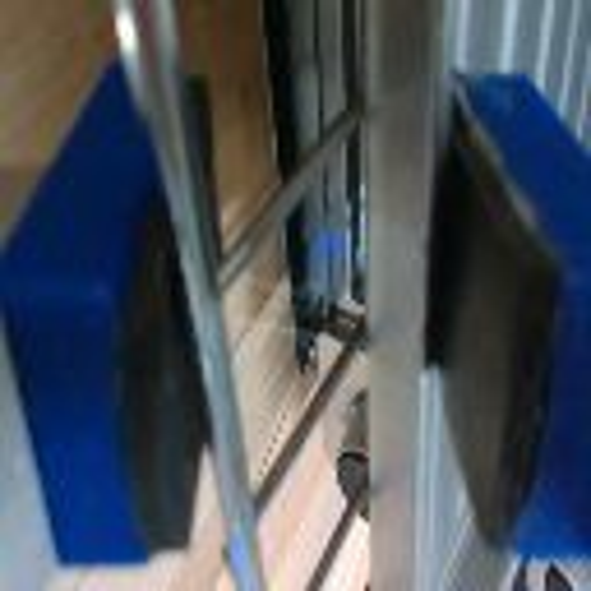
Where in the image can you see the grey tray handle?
(399,233)

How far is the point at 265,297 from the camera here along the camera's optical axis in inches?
8.73

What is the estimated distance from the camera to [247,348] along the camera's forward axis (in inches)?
8.67

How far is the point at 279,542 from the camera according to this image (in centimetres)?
28.5

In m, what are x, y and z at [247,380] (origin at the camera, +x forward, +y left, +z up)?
(0.226, 0.020, -0.026)

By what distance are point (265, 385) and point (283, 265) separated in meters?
0.040

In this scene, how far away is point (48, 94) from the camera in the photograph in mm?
126

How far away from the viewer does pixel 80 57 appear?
0.132 meters

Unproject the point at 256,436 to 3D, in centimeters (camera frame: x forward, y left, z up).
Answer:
(24.1, 1.7, -4.5)

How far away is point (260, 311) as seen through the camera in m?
0.222

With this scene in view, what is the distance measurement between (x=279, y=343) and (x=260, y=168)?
6.6 centimetres

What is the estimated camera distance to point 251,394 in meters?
0.231

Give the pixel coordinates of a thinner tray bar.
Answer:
[205, 293]

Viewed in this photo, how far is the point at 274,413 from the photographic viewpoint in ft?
0.820
